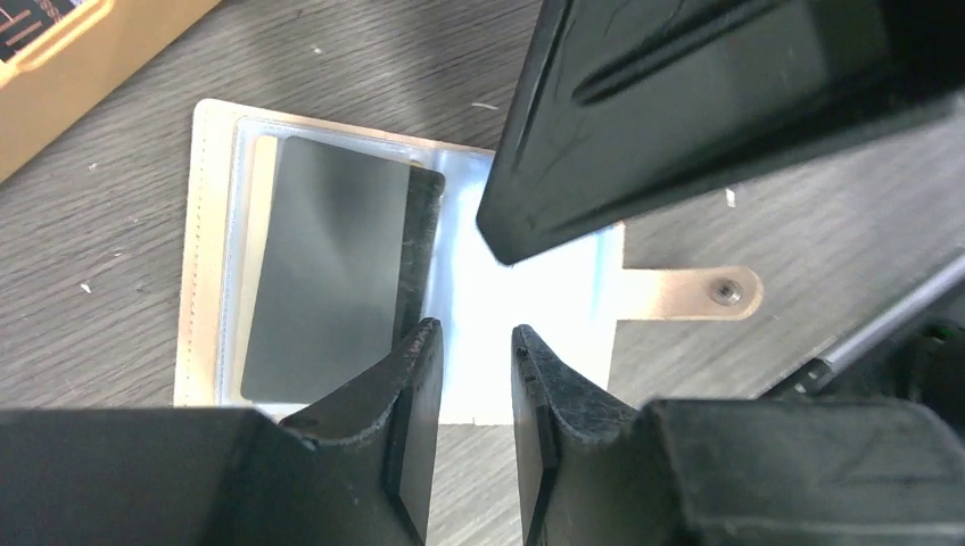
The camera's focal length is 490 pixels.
To withdraw sideways from the dark card at <324, 273>, should the gripper move to the left or to the right?
right

For the dark card at <324, 273> to reach the location of the card holder at <467, 262>, what distances along the camera's left/right, up/down and forward/back are needed?
right by 4.9 centimetres; up by 0.4 centimetres; forward by 1.0 centimetres

